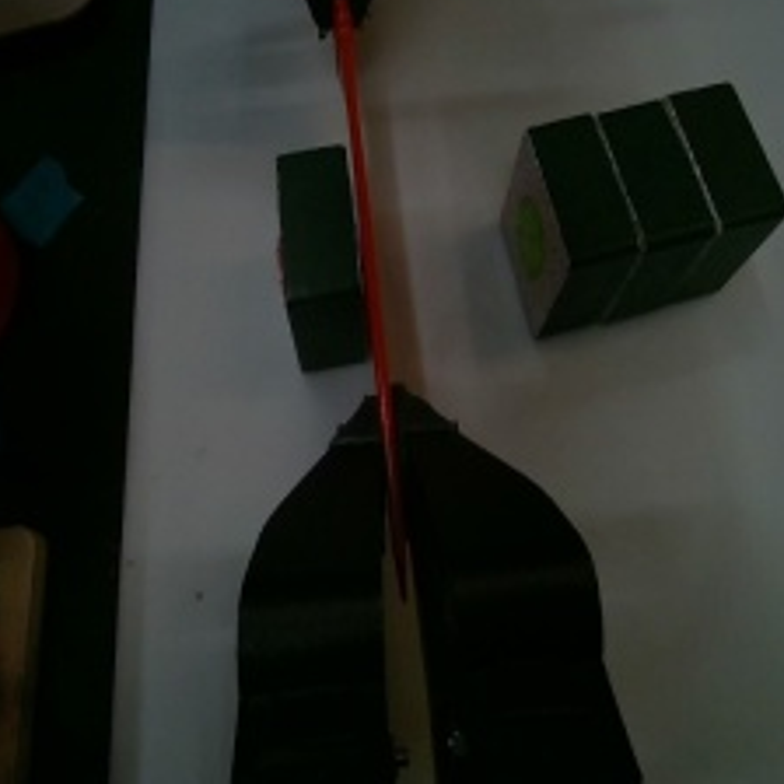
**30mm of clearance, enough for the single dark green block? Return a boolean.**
true

